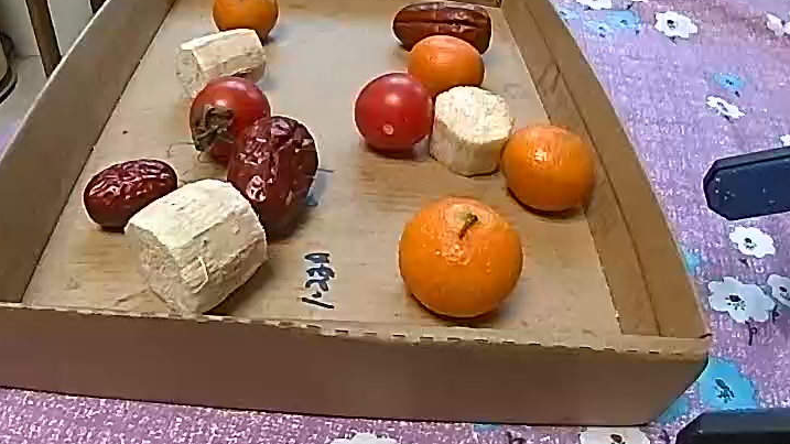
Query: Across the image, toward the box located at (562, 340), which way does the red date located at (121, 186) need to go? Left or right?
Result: right
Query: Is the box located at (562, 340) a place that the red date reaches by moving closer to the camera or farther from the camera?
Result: closer
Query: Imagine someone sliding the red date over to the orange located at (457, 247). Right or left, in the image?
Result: right
